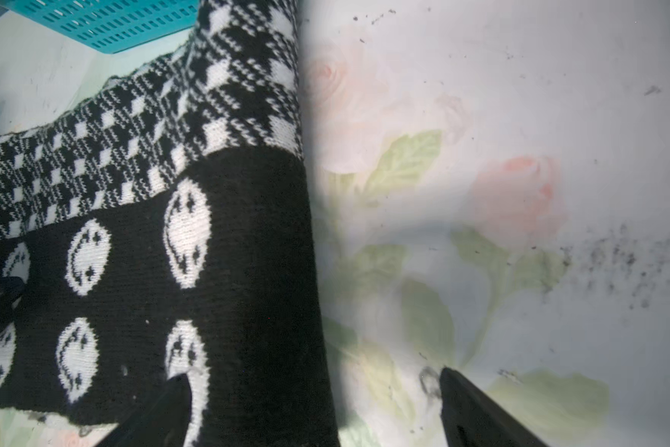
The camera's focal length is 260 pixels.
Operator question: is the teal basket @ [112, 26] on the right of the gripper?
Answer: no
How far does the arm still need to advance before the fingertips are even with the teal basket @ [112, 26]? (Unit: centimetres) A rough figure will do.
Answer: 26 centimetres
